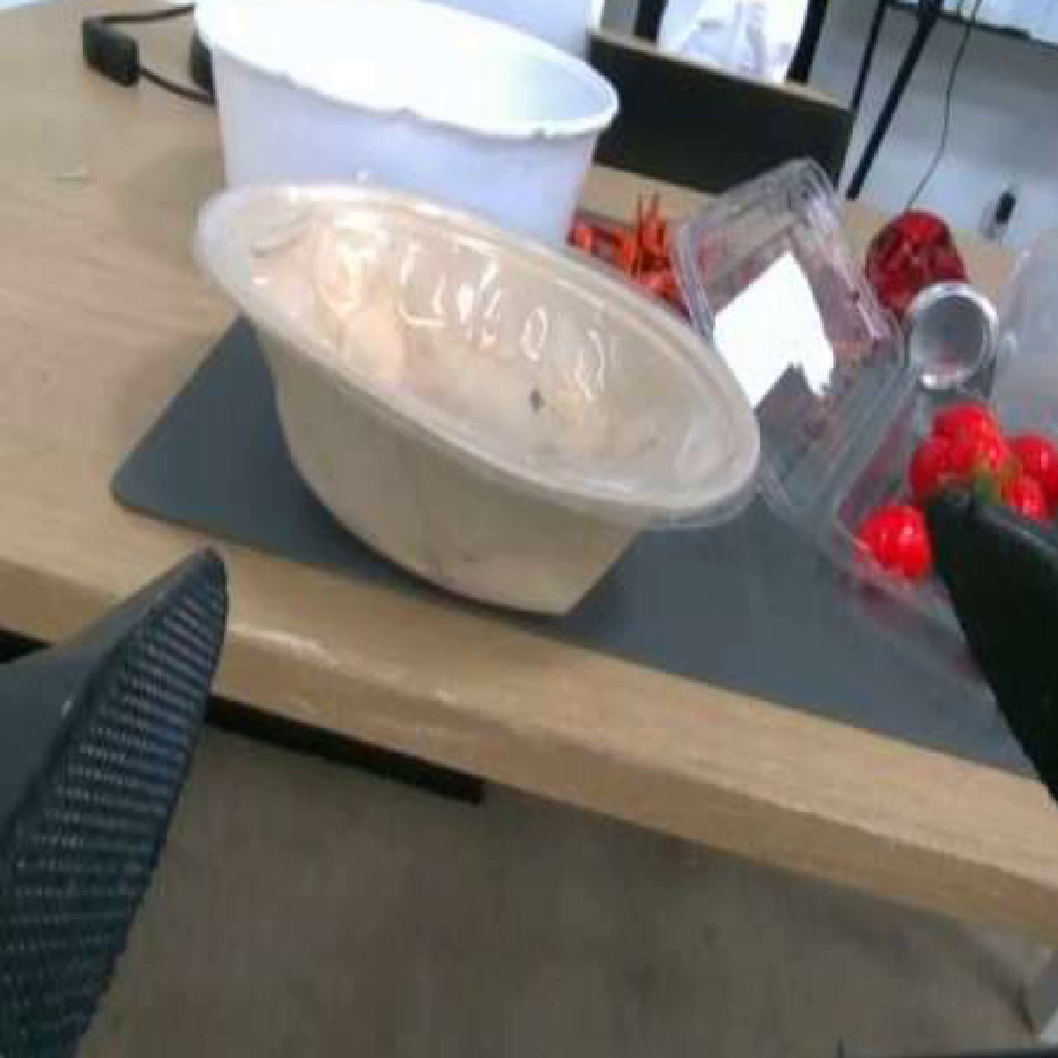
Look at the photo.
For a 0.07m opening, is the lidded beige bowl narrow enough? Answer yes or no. no
